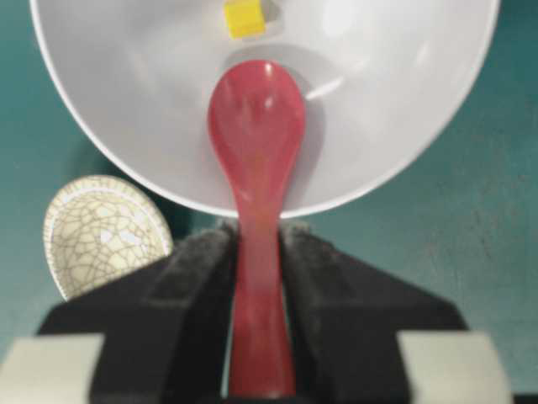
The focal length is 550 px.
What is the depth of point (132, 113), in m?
0.207
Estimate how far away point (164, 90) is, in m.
0.221
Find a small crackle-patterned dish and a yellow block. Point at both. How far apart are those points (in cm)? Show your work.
Small crackle-patterned dish: at (101, 232), depth ~ 26.2 cm
Yellow block: at (245, 17), depth ~ 21.8 cm
Gap in the image plane ~ 11.3 cm
Depth gap = 26.2 - 21.8 = 4.4 cm
Distance = sqrt(gap in the image plane**2 + depth gap**2) = sqrt(11.3**2 + 4.4**2) = 12.1 cm
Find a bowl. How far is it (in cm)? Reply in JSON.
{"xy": [404, 126], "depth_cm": 19.2}
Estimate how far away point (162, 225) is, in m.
0.245
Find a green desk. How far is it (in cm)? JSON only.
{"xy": [471, 228], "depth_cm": 24.8}
